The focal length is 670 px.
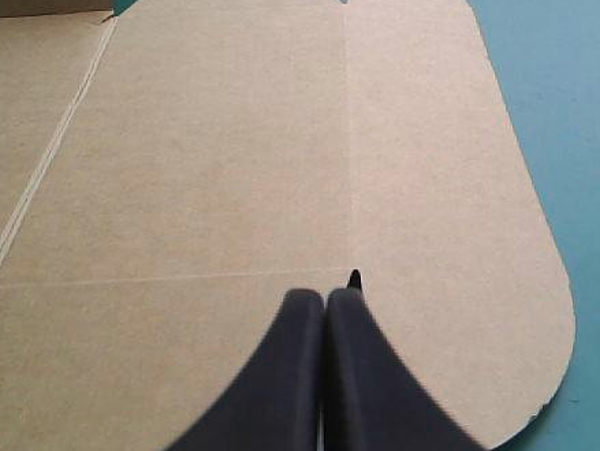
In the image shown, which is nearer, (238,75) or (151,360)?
(151,360)

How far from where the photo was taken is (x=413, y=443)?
76 mm

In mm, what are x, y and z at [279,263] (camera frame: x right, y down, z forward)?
(-10, 19, 340)

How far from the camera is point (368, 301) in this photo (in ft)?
1.05

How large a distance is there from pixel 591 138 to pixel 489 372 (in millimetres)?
181

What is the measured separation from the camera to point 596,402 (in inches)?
11.17

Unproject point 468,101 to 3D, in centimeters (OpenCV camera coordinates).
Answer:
(10.9, -8.0, 43.0)

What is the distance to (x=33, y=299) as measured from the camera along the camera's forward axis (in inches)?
13.03

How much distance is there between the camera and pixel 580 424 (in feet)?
0.91

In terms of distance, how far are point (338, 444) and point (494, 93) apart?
38.3 centimetres

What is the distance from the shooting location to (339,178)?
1.257 feet

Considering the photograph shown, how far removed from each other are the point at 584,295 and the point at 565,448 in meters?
0.08

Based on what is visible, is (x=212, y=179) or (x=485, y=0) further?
(x=485, y=0)

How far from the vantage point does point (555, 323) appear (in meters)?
0.31

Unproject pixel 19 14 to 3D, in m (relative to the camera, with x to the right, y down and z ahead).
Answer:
(-0.222, -0.167, 0.530)

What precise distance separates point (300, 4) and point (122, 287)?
0.30 metres

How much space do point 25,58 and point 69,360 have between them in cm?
27.1

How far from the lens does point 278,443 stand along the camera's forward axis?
2.96 inches

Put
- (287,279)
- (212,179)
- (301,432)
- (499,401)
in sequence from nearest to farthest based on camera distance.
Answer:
(301,432) < (499,401) < (287,279) < (212,179)

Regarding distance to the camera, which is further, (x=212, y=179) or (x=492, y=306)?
(x=212, y=179)

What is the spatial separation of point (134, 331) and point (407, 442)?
0.26 m

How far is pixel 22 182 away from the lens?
15.40 inches

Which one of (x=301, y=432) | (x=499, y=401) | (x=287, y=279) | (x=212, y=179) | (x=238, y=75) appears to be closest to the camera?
(x=301, y=432)
